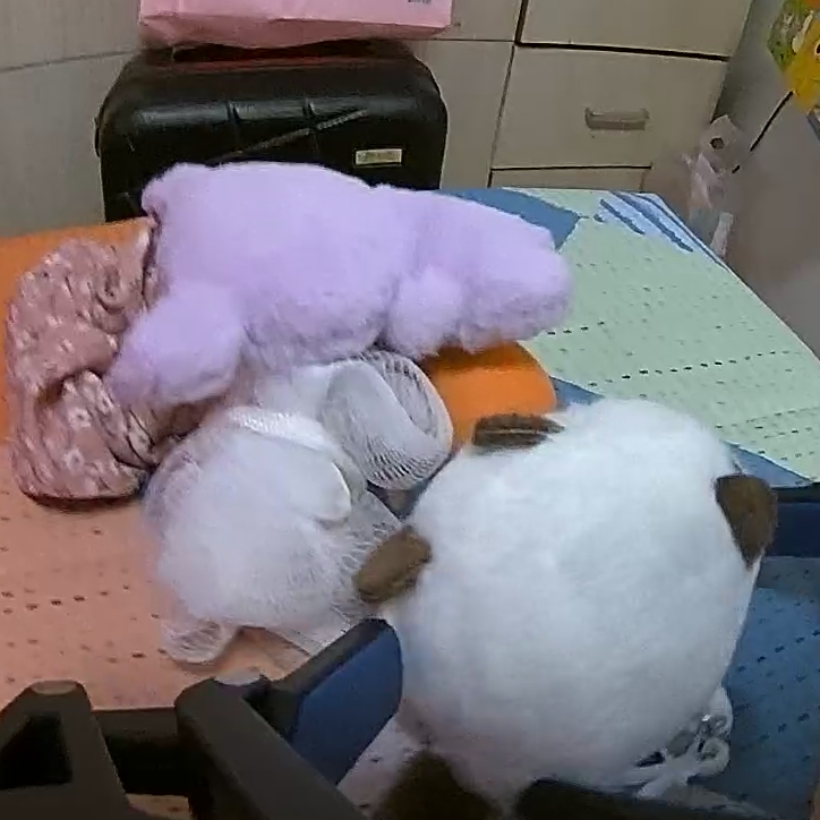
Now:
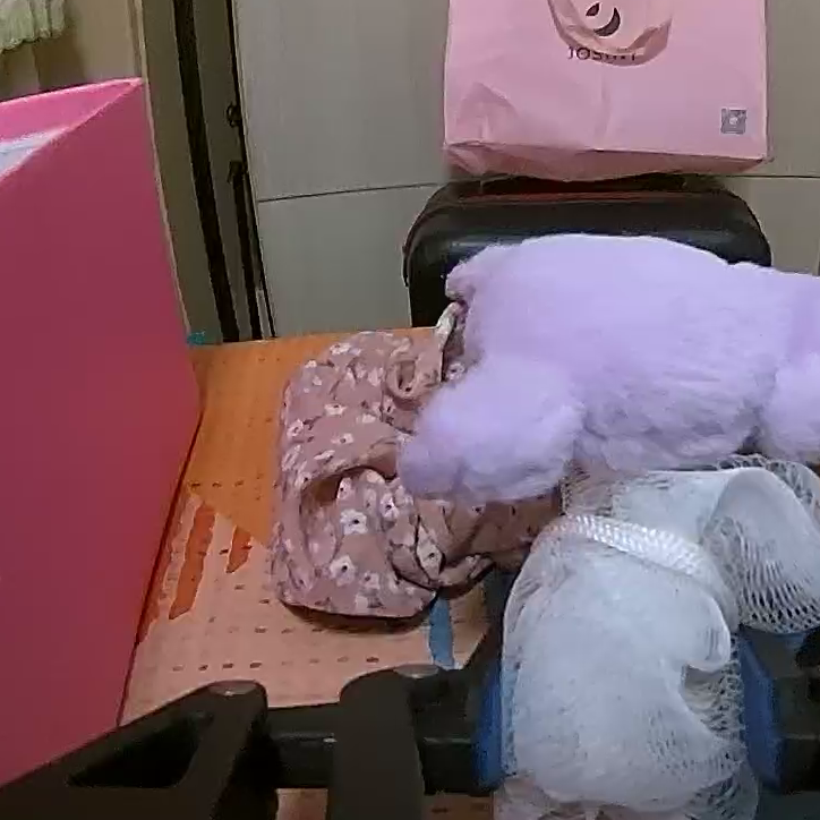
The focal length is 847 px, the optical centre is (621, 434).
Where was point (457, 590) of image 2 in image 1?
[157, 465]
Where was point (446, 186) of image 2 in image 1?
[139, 54]
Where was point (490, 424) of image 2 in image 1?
[178, 343]
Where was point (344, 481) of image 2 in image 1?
[68, 383]
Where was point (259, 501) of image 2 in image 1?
out of view
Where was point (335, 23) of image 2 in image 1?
out of view
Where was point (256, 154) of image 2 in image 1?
out of view
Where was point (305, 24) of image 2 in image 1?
out of view
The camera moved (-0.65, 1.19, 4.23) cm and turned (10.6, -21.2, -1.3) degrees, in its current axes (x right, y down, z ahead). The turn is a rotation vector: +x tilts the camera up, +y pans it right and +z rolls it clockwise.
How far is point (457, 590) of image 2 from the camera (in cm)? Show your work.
In image 1: (157, 465)
Lens distortion: too large to triangulate
Depth ≈ 18.5 cm
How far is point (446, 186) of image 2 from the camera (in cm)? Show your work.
In image 1: (139, 54)
Lens distortion: too large to triangulate
Depth ≈ 87.1 cm
